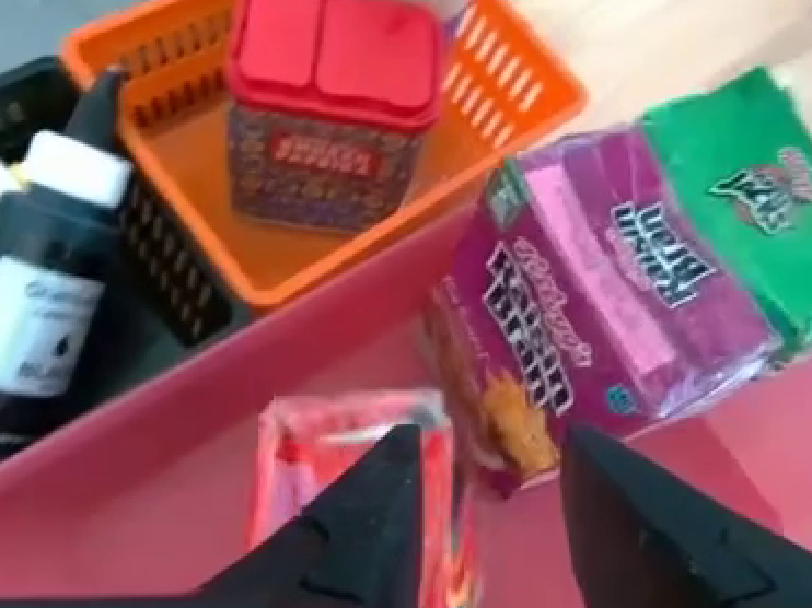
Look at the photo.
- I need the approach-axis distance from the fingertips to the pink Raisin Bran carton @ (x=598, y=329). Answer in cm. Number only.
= 5.6
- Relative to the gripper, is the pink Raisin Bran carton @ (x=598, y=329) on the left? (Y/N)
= N
